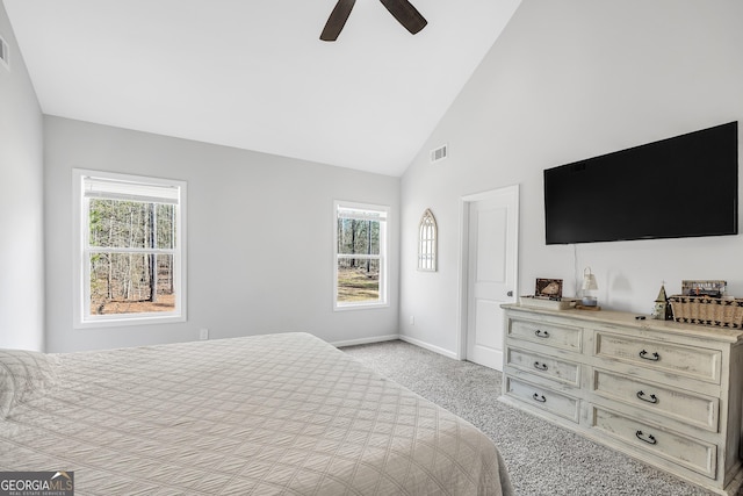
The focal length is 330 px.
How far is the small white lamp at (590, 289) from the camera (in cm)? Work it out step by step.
Opposite edges: (590, 267), (589, 306)
Physical span ≈ 31.3 cm
Span in the image = √((590 - 589)² + (306 - 267)²) = 39 px
Depth = focal length · physical span / span in the image = 330 · 31.3 / 39 = 264.8 cm
